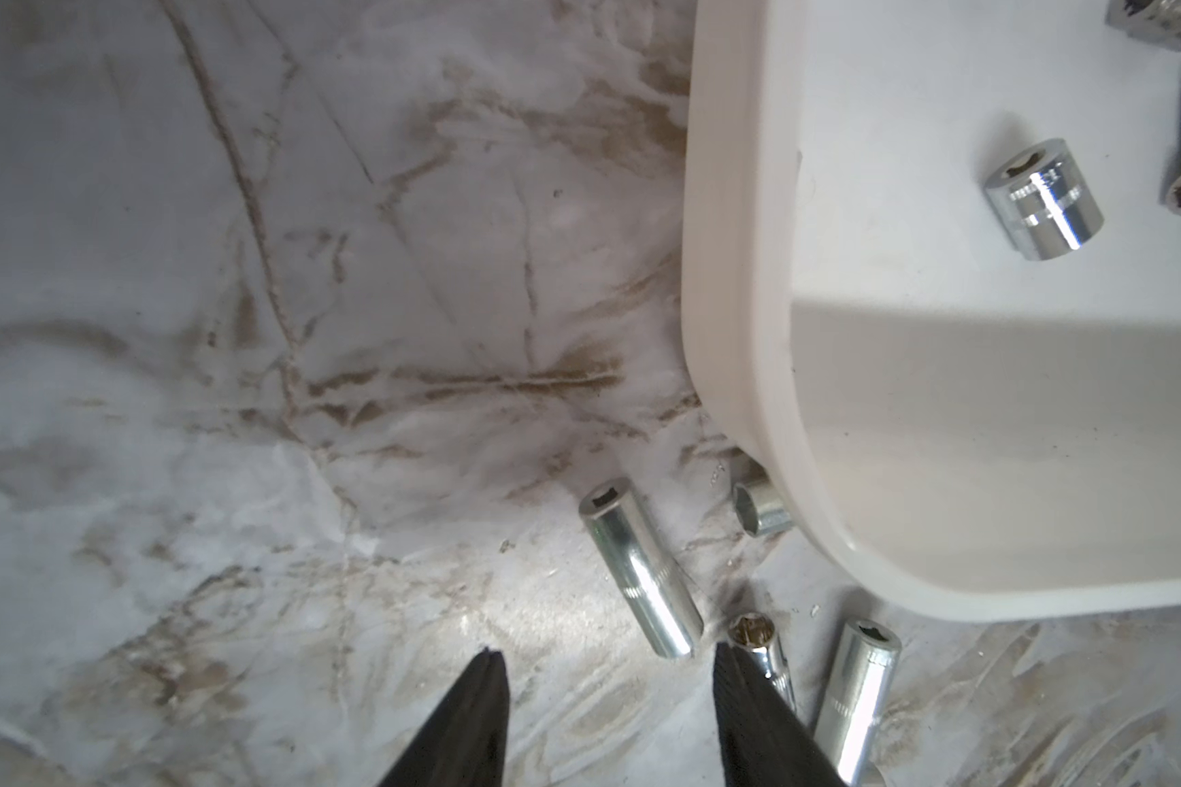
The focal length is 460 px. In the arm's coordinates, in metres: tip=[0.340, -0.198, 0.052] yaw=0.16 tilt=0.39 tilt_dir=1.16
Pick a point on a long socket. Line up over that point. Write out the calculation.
Long socket: pixel (639, 570)
Spot straight below the gripper: (584, 577)
Gap right in the picture: about 0.013 m
Gap up in the picture: about 0.007 m
Picture right, in the arm's axes = (cos(yaw), sin(yaw)) = (cos(0.16), sin(0.16)) = (0.987, 0.159)
Picture up, in the arm's axes = (-sin(yaw), cos(yaw)) = (-0.159, 0.987)
Move = gap right * picture right + gap up * picture up = 0.013 * (0.987, 0.159) + 0.007 * (-0.159, 0.987) = (0.012, 0.009) m
Goal = tip + move = (0.340, -0.198) + (0.012, 0.009) = (0.352, -0.189) m
Distance to move = sqrt(0.012^2 + 0.009^2) = 0.015 m
Already lined up (within 0.02 m)? 0.015 < 0.02, so yes
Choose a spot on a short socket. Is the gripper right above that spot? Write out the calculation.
Short socket: pixel (762, 512)
Spot straight below the gripper: (584, 577)
Gap right in the picture: about 0.048 m
Gap up in the picture: about 0.020 m
Picture right, in the arm's axes = (cos(yaw), sin(yaw)) = (cos(0.16), sin(0.16)) = (0.987, 0.159)
Picture up, in the arm's axes = (-sin(yaw), cos(yaw)) = (-0.159, 0.987)
Move = gap right * picture right + gap up * picture up = 0.048 * (0.987, 0.159) + 0.020 * (-0.159, 0.987) = (0.044, 0.027) m
Goal = tip + move = (0.340, -0.198) + (0.044, 0.027) = (0.384, -0.171) m
Distance to move = sqrt(0.044^2 + 0.027^2) = 0.052 m
Lined up (within 0.02 m)? 0.052 >= 0.02, so no
